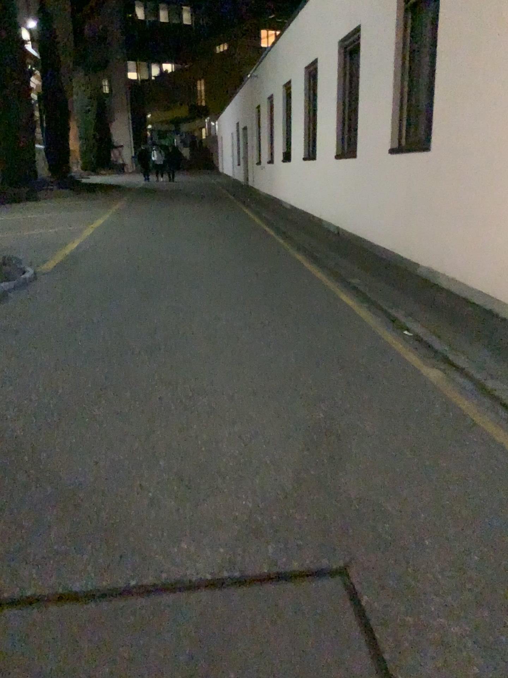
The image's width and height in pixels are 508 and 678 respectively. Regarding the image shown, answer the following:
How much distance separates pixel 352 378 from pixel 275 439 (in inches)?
37.4

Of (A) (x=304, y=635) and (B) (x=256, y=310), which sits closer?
(A) (x=304, y=635)

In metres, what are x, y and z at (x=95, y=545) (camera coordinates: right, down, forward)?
(-0.58, 0.79, 2.07)

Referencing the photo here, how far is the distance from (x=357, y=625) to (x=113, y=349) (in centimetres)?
278

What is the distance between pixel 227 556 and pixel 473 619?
2.73ft

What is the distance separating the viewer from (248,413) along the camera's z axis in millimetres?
3133

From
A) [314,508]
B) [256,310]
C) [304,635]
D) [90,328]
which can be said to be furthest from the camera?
[256,310]

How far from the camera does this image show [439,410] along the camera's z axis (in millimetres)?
3160

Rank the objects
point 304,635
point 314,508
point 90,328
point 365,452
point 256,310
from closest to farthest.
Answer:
point 304,635 → point 314,508 → point 365,452 → point 90,328 → point 256,310

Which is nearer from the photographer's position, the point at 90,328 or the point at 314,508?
the point at 314,508

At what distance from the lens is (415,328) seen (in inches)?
178

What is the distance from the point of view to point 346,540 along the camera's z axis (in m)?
2.11

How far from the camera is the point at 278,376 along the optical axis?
3635 mm

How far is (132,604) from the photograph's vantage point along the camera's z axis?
1.81 meters

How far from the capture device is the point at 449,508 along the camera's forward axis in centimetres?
229

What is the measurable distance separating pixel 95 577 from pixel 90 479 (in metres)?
0.62

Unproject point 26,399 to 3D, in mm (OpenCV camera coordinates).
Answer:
(-1312, 396, 3252)

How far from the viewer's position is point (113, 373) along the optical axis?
363cm

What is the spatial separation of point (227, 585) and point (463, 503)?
3.48 ft

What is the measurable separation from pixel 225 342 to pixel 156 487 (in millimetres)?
1910

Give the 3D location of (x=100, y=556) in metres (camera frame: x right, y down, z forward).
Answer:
(-0.55, 0.81, 2.02)

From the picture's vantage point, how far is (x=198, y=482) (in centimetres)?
247
